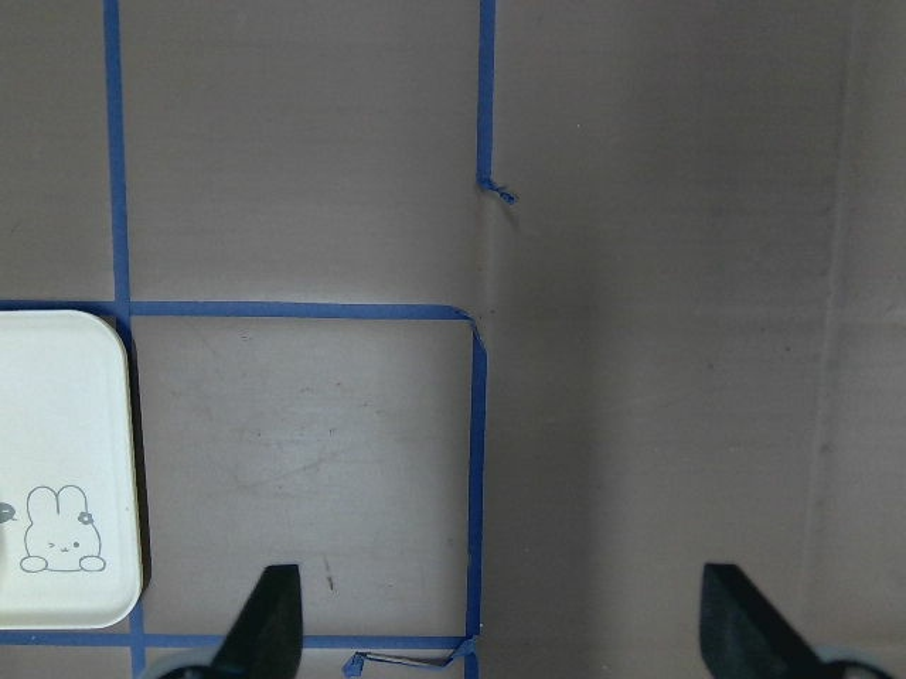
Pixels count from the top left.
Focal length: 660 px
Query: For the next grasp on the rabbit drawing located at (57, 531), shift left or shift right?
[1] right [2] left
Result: [2] left
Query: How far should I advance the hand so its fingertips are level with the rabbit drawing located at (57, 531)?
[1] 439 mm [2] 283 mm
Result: [2] 283 mm
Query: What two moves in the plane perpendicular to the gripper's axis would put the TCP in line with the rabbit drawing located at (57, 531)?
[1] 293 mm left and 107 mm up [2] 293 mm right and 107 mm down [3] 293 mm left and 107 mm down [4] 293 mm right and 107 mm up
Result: [3] 293 mm left and 107 mm down
